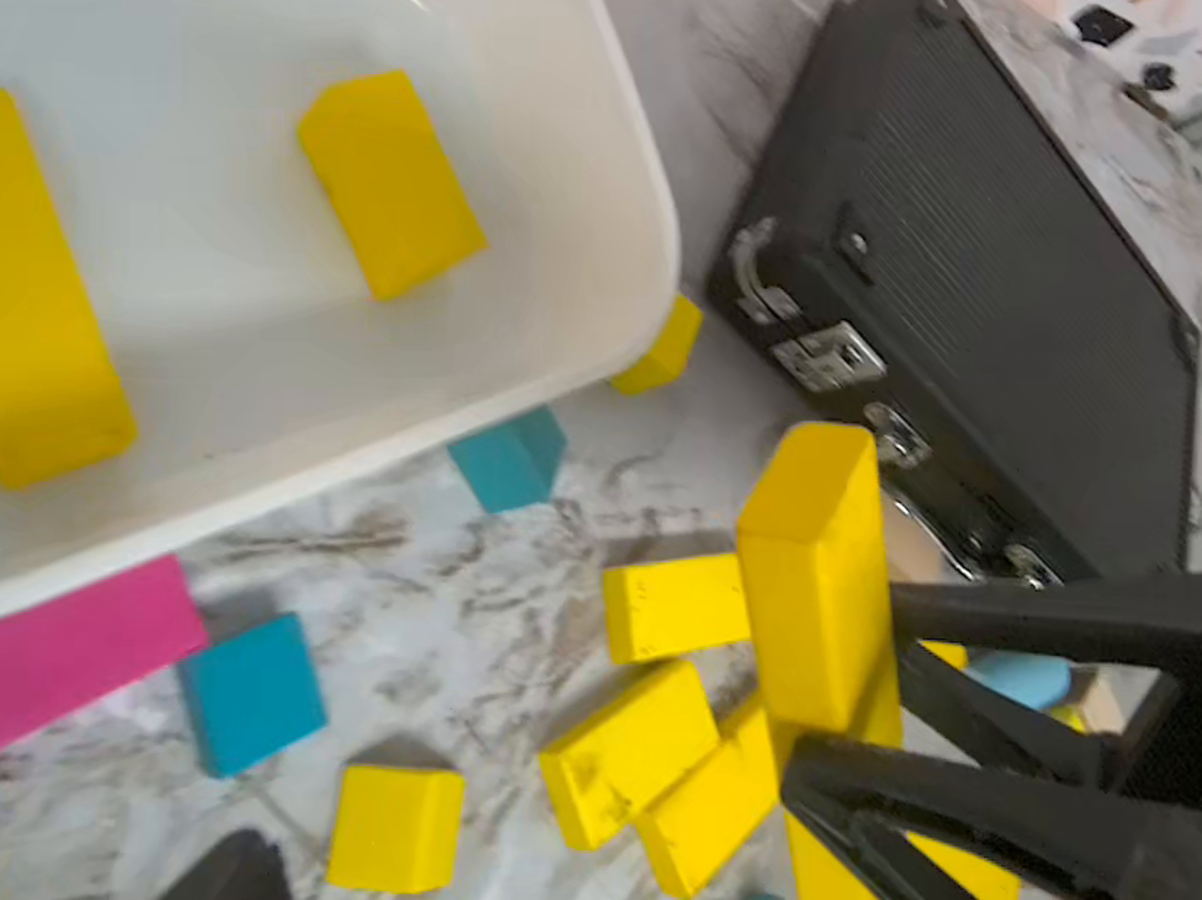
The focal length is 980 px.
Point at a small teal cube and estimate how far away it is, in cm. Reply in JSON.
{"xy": [246, 679], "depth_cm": 24.9}
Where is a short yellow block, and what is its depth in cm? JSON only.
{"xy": [371, 147], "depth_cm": 29.0}
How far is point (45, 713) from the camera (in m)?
0.221
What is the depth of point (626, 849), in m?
0.325
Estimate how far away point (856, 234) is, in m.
0.381
